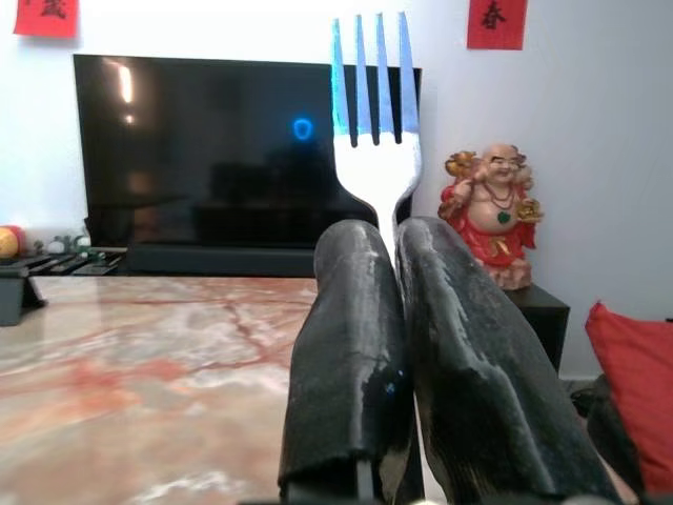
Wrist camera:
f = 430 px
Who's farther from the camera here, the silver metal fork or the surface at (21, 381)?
The surface at (21, 381) is further.

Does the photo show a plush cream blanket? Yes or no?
no

